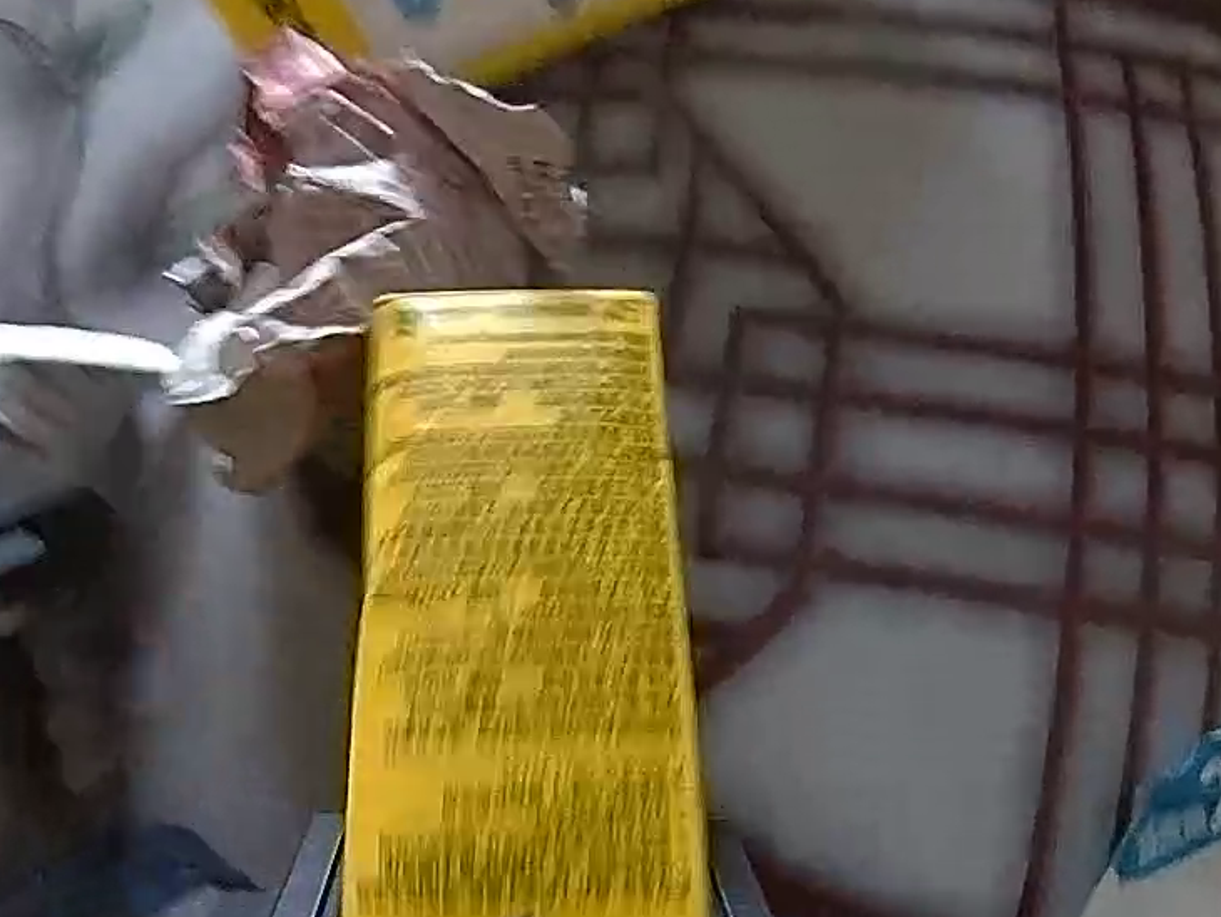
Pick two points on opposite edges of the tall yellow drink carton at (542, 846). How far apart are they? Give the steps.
True size ~ 3.8 cm
Endpoints: (347, 852), (710, 842)
Size in the image = sqrt((710 - 347)**2 + (852 - 842)**2) = 363 px
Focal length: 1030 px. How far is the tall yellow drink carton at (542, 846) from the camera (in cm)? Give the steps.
Depth = focal length * true size / size in the image = 1030 * 3.8 / 363 = 10.8 cm
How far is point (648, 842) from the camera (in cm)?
10.2
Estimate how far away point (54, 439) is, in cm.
18.4
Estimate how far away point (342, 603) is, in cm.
19.0
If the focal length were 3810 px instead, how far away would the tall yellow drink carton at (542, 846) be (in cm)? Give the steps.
Depth = focal length * true size / size in the image = 3810 * 3.8 / 363 = 39.9 cm
